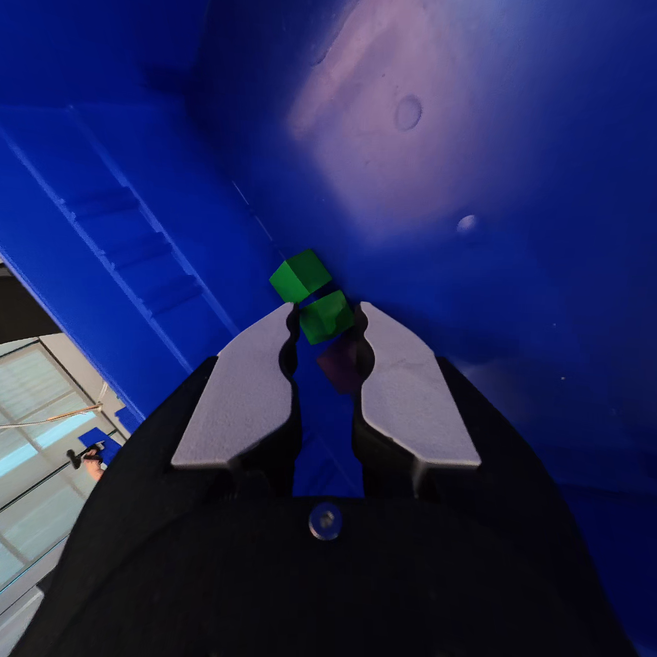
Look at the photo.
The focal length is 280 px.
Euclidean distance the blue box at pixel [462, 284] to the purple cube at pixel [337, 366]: 7.1cm
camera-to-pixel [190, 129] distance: 14.5cm
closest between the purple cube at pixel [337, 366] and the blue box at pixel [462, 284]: the blue box
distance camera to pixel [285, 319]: 11.2cm
